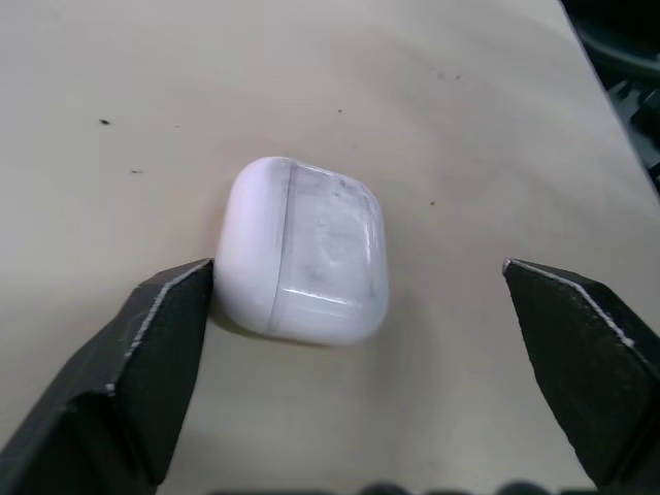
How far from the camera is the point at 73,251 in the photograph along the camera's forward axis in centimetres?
9.0

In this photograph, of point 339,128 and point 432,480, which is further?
point 339,128

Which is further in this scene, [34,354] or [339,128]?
[339,128]

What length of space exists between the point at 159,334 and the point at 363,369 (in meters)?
0.054

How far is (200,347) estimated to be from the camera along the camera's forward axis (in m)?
0.088

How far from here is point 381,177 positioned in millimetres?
143

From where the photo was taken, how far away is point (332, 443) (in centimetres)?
8.9

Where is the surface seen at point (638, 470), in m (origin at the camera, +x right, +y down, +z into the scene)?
(0.048, 0.035, 0.063)

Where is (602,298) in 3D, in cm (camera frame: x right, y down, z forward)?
(4.8, 0.9, 7.1)

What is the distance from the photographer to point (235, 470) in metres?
0.078

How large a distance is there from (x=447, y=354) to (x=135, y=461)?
7.9 cm

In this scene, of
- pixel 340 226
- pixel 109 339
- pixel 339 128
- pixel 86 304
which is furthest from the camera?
pixel 339 128

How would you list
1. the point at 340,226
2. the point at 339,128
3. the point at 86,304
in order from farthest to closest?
the point at 339,128 → the point at 340,226 → the point at 86,304

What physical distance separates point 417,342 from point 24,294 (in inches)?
3.64

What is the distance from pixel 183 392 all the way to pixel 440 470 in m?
0.062

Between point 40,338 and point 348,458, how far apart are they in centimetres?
6.7

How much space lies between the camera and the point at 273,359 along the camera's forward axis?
0.095 meters

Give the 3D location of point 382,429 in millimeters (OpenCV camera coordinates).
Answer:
(12, 43, 95)

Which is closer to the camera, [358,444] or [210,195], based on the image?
[358,444]

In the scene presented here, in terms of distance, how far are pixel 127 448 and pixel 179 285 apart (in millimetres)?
30

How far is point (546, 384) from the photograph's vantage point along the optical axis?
82mm

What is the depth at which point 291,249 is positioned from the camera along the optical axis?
95mm

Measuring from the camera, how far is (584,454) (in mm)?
71
